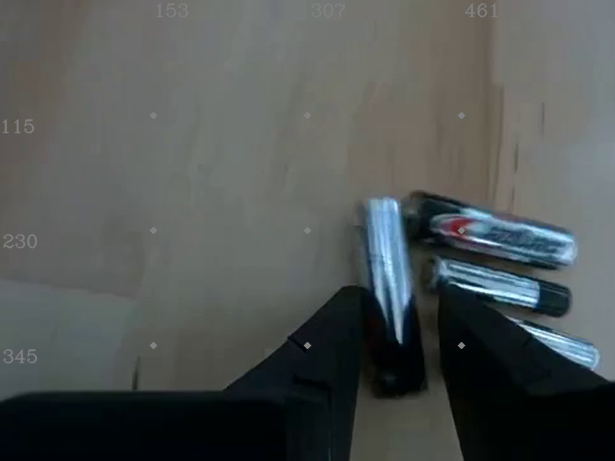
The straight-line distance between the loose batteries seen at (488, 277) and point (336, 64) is 7.9 centimeters.
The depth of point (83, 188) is 10.8 centimeters.
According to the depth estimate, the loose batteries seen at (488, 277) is 10.9 centimeters from the camera.
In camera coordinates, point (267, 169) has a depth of 11.7 centimeters.
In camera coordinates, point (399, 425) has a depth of 10.5 centimeters.
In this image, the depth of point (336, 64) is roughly 13.0 centimeters.
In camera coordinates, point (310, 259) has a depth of 11.2 centimeters.
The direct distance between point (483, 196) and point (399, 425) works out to 7.2 centimeters.
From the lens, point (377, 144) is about 12.5 centimeters away.
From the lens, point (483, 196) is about 12.7 centimeters away.
